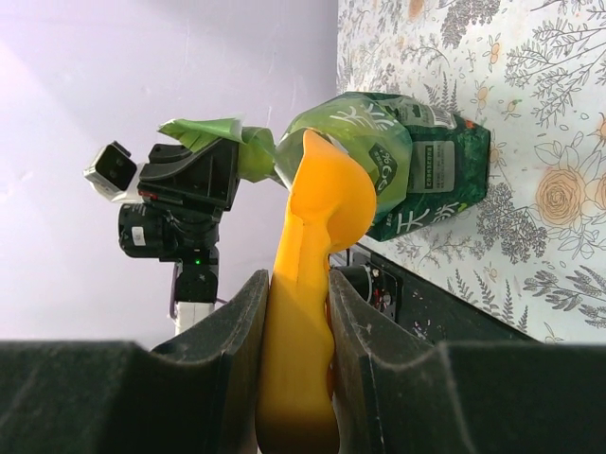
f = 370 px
Query: camera distance: point (151, 96) less than the scoop at (308, 285)? True or false?
Result: False.
Query: Which of the two, point (165, 14) or point (504, 155), is further from the camera?
Result: point (165, 14)
Query: Need the camera-distance difference: point (363, 309) minus point (457, 355). Give it in inches. Just the number.
Result: 2.7
Query: Please report the distance between the lens and point (347, 24). Give it in inches. Just the number.
Result: 28.6
Query: Point (367, 191) is how far from the camera (inches)? Just the number.
Result: 8.0
Query: Estimate the true distance between point (504, 155) and point (165, 14). Give it in inches. Just the number.
Result: 30.9
